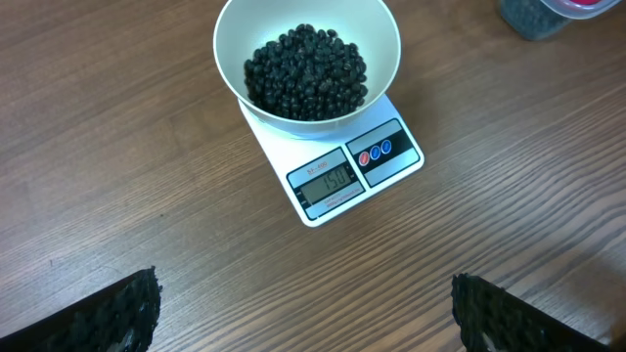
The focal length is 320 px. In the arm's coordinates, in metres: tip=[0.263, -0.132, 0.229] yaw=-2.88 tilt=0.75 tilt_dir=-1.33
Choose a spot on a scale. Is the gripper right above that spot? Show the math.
Scale: at (335, 169)
Going straight down, the gripper lands at: (307, 276)
Offset right in the image ≈ 0.028 m
Offset up in the image ≈ 0.107 m
Image right, in the arm's axes = (cos(yaw), sin(yaw)) = (cos(-2.88), sin(-2.88)) = (-0.966, -0.259)
Image up, in the arm's axes = (-sin(yaw), cos(yaw)) = (0.259, -0.966)
Move = offset right × image right + offset up × image up = 0.028 × (-0.966, -0.259) + 0.107 × (0.259, -0.966) = (0.001, -0.111) m
Goal = tip + move = (0.263, -0.132) + (0.001, -0.111) = (0.264, -0.243) m
Length of the move = √(0.001² + (-0.111)²) = 0.111 m
Lined up (within 0.02 m)? 0.111 ≥ 0.02, so no
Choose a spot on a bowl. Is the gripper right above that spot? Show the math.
Bowl: at (255, 20)
Going straight down, the gripper lands at: (307, 276)
Offset right in the image ≈ -0.058 m
Offset up in the image ≈ 0.248 m
Image right, in the arm's axes = (cos(yaw), sin(yaw)) = (cos(-2.88), sin(-2.88)) = (-0.966, -0.259)
Image up, in the arm's axes = (-sin(yaw), cos(yaw)) = (0.259, -0.966)
Move = offset right × image right + offset up × image up = -0.058 × (-0.966, -0.259) + 0.248 × (0.259, -0.966) = (0.120, -0.225) m
Goal = tip + move = (0.263, -0.132) + (0.120, -0.225) = (0.383, -0.357) m
Length of the move = √(0.120² + (-0.225)²) = 0.255 m
Lined up (within 0.02 m)? 0.255 ≥ 0.02, so no
